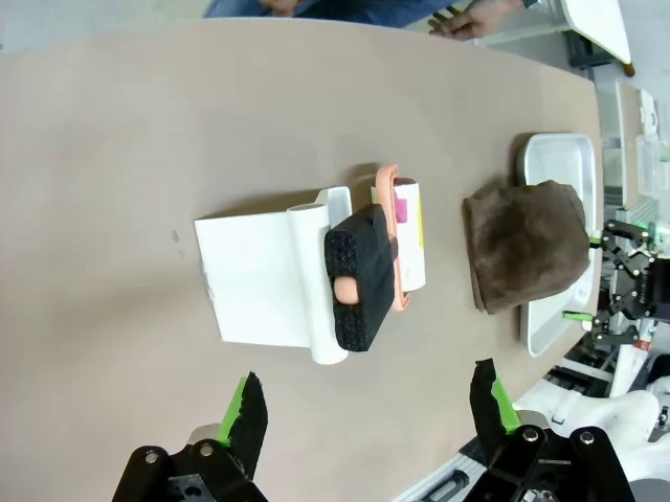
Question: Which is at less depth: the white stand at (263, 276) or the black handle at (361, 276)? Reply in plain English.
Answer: Between the white stand at (263, 276) and the black handle at (361, 276), the one that comes first in depth is the black handle.

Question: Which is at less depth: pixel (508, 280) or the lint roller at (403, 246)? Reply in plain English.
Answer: Between pixel (508, 280) and the lint roller at (403, 246), the one that comes first in depth is the lint roller at (403, 246).

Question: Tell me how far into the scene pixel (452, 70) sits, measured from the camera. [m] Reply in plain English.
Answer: The distance between the lens and pixel (452, 70) is 0.393 m.

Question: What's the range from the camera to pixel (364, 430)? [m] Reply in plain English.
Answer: The camera sees pixel (364, 430) at a depth of 0.418 m.

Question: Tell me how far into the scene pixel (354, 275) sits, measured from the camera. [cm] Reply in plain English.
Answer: The depth of pixel (354, 275) is 21.9 cm.

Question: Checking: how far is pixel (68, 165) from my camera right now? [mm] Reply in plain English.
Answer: The distance from the camera to pixel (68, 165) is 209 mm.

